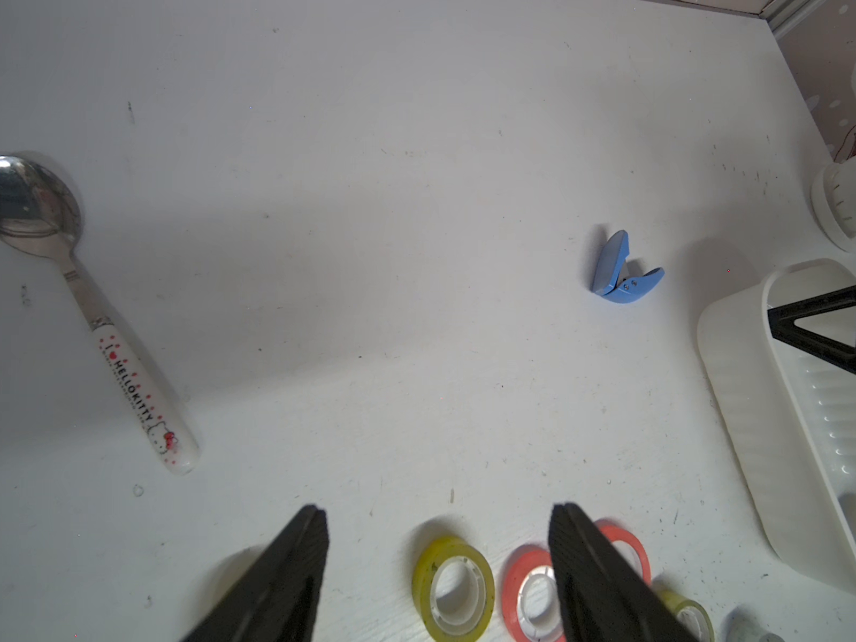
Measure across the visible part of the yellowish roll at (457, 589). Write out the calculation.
True size: about 4.8 cm
Edges: (412, 589), (494, 589)
Apparent size = 494 - 412 = 82 px
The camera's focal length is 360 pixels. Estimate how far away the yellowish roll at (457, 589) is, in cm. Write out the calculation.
Depth = focal length * true size / apparent size = 360 * 4.8 / 82 = 21.1 cm
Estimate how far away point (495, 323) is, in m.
0.272
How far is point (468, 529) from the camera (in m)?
0.230
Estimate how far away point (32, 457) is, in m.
0.172
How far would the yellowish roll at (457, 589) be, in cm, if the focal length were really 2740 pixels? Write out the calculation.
Depth = focal length * true size / apparent size = 2740 * 4.8 / 82 = 160.4 cm
